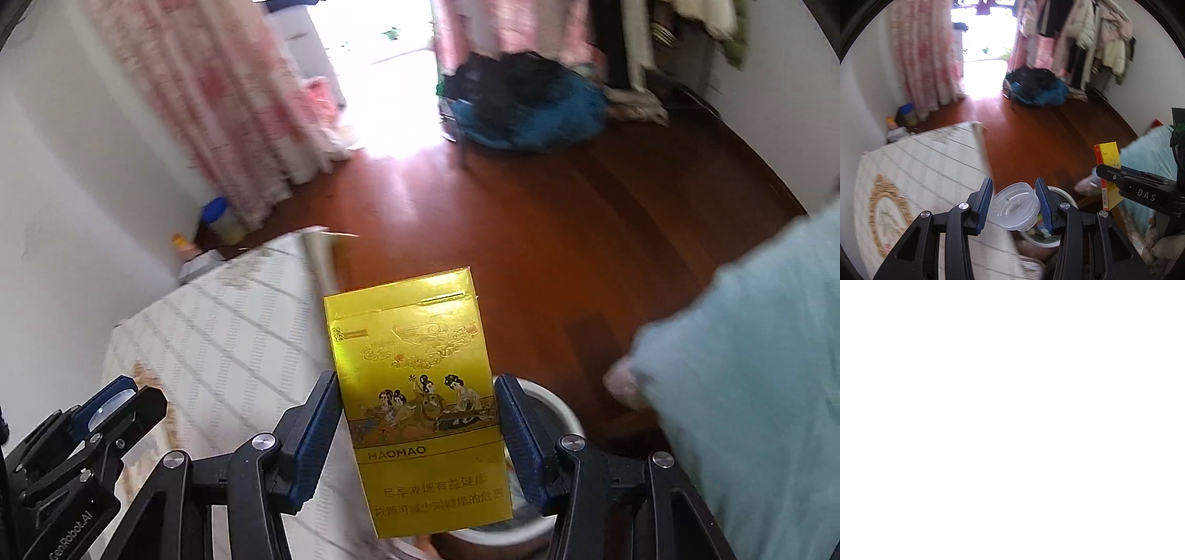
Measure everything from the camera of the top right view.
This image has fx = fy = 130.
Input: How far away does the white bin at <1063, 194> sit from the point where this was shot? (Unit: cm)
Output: 48.4 centimeters
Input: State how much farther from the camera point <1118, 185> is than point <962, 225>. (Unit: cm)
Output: 4.2 centimeters
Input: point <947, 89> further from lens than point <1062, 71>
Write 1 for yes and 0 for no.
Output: 0
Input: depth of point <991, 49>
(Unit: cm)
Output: 209.3 centimeters
